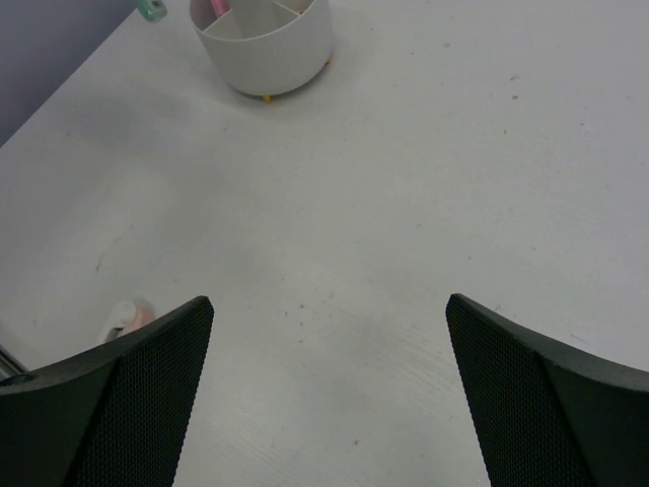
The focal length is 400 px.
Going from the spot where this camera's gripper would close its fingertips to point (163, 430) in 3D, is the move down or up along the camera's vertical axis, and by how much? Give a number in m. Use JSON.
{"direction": "down", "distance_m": 0.031}

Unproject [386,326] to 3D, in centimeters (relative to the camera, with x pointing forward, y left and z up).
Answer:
(34.5, -4.7, -6.6)

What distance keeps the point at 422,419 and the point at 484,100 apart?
0.33 metres

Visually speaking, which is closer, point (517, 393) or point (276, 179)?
point (517, 393)

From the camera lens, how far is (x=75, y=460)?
0.234 ft

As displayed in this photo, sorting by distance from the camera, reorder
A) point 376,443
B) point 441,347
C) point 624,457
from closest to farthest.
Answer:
point 624,457 → point 376,443 → point 441,347

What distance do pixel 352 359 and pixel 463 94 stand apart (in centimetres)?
30.5

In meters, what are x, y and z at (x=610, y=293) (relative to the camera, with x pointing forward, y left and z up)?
(0.325, -0.229, -0.036)

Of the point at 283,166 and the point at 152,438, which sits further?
the point at 283,166

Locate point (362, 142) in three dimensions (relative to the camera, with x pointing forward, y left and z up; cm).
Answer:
(42.8, -3.2, 11.5)

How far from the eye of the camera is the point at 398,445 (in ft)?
1.00

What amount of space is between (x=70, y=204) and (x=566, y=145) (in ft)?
1.78

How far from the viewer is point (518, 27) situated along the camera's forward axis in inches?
17.98

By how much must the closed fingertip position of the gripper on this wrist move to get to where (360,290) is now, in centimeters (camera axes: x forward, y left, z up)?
(21.3, -2.7, -1.9)

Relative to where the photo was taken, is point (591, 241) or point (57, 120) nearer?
point (591, 241)

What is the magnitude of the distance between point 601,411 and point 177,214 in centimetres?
42.8

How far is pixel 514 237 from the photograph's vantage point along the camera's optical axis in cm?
35.7

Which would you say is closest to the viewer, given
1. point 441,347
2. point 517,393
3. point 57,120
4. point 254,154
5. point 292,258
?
point 517,393

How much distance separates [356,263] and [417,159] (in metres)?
0.13

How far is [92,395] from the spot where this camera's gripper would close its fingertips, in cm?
8.6

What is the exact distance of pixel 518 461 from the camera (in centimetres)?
9.3

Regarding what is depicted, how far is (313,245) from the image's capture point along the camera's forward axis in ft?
1.27

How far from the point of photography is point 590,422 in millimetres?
67

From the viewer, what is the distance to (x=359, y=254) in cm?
37.7

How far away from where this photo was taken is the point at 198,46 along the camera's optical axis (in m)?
0.54

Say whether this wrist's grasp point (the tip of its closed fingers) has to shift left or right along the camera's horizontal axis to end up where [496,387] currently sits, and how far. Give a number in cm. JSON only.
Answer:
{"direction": "right", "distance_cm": 4.5}

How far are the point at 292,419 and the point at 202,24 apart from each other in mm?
410
